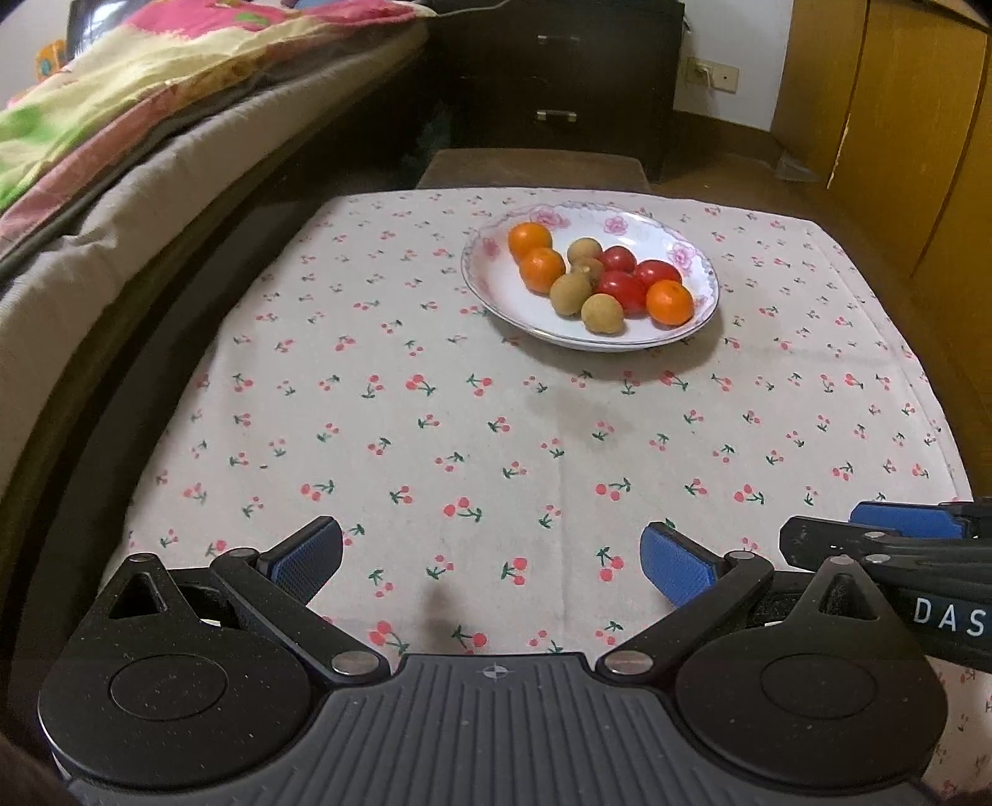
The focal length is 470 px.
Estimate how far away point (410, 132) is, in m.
0.77
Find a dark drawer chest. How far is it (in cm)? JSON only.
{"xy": [528, 74], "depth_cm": 84.2}
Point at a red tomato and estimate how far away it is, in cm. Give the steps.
Location: (621, 286)
Edges: (603, 274), (646, 308)
Apparent size = sqrt((646 - 603)^2 + (308 - 274)^2) = 55 px
Physical size: about 3.7 cm
Distance from the camera = focal length * physical size / apparent size = 470 * 3.7 / 55 = 31.6 cm
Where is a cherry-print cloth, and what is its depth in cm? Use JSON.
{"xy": [494, 471], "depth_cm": 24.8}
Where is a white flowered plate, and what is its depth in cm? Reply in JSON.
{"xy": [490, 273], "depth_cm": 32.8}
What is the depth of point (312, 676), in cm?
6.0
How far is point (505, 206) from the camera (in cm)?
42.9
